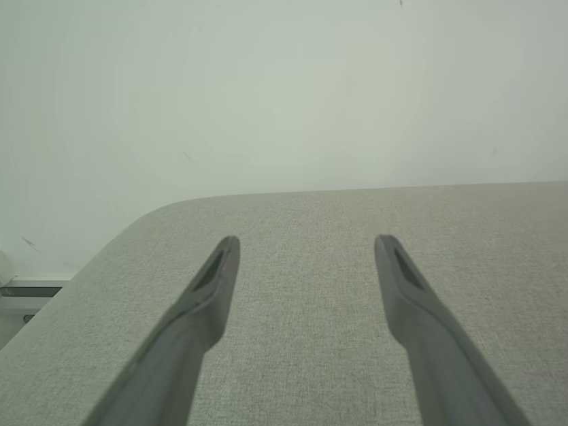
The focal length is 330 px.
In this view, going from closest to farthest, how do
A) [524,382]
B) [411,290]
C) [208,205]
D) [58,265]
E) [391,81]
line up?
[411,290]
[524,382]
[208,205]
[391,81]
[58,265]

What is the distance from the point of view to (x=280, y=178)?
2.246ft

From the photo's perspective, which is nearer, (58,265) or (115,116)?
(115,116)

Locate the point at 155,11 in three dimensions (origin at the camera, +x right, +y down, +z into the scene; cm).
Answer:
(-21.6, -34.1, 58.7)

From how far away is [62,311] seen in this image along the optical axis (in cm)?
33.2

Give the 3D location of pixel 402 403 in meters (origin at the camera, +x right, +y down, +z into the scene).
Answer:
(0.074, 0.119, 0.194)

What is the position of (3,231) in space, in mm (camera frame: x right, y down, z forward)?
(-700, 47, 843)

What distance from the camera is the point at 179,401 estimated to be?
0.067 meters

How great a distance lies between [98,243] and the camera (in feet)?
2.673

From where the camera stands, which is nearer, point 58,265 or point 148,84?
point 148,84

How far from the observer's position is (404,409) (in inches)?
7.52

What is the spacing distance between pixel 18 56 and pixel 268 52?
478 millimetres

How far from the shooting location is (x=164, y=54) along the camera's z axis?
0.614 metres

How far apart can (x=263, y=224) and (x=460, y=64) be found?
441mm

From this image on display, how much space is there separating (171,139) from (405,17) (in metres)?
0.473

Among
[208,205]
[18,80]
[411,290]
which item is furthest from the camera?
[18,80]

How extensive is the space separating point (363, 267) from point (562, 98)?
0.540 m

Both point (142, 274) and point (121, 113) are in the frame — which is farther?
point (121, 113)

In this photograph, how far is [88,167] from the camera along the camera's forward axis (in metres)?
0.731

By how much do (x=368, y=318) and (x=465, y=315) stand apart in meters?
0.074

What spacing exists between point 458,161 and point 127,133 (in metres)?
0.650

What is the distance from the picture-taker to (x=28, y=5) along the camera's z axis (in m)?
0.609

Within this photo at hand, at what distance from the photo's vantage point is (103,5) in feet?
1.951
